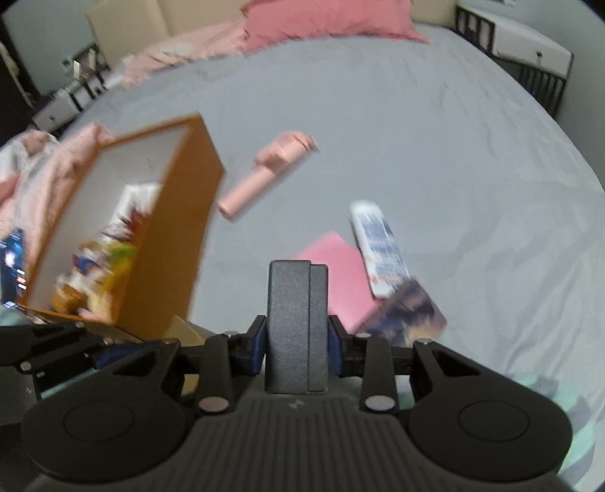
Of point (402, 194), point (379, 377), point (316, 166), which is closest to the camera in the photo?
point (379, 377)

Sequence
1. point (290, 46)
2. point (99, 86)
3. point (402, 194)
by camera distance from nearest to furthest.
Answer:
point (402, 194)
point (290, 46)
point (99, 86)

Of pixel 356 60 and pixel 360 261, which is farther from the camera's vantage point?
pixel 356 60

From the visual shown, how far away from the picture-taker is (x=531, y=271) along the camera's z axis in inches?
10.51

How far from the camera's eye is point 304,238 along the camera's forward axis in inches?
13.54

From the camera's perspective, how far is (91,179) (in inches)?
14.46

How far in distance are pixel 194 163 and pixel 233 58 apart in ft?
2.400

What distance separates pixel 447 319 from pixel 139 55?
1516 millimetres

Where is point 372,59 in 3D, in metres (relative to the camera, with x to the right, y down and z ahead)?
(0.203, -0.536, 0.629)

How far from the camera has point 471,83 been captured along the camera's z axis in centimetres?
51.9

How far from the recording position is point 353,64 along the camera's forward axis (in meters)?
0.615

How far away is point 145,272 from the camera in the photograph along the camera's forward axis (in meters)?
0.242

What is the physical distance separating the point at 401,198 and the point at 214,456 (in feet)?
1.197

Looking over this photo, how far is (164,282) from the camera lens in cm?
27.3

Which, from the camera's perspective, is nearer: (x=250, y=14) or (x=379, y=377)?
(x=379, y=377)

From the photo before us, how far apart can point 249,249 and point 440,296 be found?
0.756ft

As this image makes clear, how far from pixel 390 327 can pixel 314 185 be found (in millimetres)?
228

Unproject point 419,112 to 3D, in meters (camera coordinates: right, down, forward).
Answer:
(0.231, -0.271, 0.458)

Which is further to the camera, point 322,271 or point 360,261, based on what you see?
point 360,261

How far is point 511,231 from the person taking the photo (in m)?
0.299

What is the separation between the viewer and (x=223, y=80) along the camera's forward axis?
2.245 feet

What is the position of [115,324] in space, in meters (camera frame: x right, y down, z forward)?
(-0.153, 0.058, 0.196)

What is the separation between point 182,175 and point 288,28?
2.924 feet
